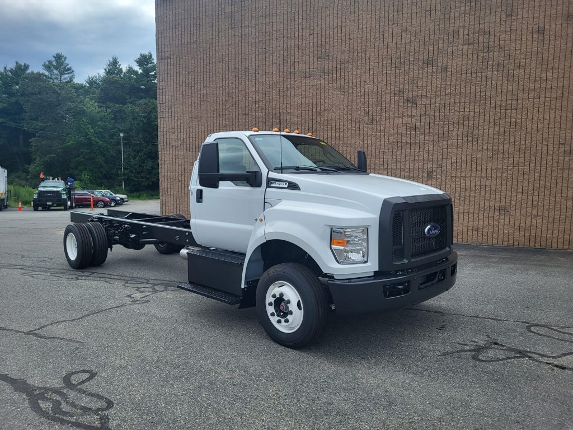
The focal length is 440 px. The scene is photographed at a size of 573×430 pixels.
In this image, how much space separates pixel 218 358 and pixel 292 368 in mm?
749

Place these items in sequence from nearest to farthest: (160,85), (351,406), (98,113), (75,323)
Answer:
(351,406), (75,323), (160,85), (98,113)

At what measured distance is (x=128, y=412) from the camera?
3223mm

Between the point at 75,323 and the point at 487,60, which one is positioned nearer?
the point at 75,323

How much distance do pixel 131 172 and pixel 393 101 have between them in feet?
177

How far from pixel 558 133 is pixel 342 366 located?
9209 millimetres

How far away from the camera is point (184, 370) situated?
3941 millimetres

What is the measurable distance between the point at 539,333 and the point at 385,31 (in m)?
9.23

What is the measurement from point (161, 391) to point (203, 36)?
508 inches

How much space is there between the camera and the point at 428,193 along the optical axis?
185 inches

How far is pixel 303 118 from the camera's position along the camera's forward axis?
511 inches

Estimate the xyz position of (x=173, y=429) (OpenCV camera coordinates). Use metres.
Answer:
(-0.78, 1.48, 3.03)

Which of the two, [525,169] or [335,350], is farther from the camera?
[525,169]

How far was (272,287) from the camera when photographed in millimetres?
4539

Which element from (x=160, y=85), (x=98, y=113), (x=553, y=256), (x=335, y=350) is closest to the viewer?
(x=335, y=350)

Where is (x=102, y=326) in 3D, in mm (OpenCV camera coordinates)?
(-2143, 1302, 5117)

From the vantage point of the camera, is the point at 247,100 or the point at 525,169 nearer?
the point at 525,169

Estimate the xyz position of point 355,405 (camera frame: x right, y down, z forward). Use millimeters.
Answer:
(526, 1449, 3338)

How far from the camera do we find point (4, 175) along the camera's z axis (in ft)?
97.5

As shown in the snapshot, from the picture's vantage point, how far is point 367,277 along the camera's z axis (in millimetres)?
4117

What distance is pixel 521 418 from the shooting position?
3.16m

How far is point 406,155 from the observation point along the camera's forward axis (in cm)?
1173

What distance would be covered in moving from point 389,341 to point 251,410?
196 cm
